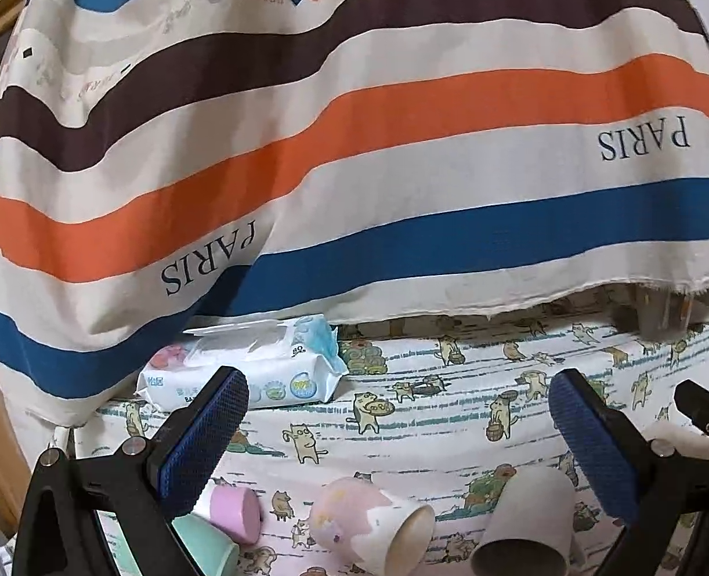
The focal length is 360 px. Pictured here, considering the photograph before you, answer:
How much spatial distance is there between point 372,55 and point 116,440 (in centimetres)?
51.3

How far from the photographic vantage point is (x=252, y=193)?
1.173 feet

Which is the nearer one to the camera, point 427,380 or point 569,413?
point 569,413

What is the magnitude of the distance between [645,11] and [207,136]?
485 mm

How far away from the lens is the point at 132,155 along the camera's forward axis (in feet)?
0.849

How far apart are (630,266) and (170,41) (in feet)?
1.793

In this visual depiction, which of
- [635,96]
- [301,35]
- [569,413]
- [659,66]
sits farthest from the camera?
[301,35]

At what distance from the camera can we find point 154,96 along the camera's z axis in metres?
0.253

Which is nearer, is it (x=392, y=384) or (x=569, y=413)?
(x=569, y=413)

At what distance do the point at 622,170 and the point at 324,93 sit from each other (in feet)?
1.128

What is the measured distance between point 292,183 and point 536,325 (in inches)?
13.73

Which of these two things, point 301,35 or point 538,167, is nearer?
point 538,167

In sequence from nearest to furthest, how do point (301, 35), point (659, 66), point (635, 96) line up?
1. point (659, 66)
2. point (635, 96)
3. point (301, 35)

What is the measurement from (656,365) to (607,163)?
0.834 feet

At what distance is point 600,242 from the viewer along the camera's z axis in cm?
33.0

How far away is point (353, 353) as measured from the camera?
0.423 metres

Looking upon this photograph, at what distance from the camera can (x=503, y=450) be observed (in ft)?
1.066

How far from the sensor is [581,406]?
0.262 feet

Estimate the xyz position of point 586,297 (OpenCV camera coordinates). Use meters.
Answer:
(0.351, 0.020, 0.459)

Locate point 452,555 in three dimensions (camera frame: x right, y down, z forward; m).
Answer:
(0.084, 0.261, 0.264)

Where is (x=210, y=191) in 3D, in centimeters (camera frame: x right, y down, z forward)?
(-14.1, -9.0, 31.7)

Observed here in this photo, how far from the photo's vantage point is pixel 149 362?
1.060 ft

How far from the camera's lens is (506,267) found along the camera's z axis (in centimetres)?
33.4
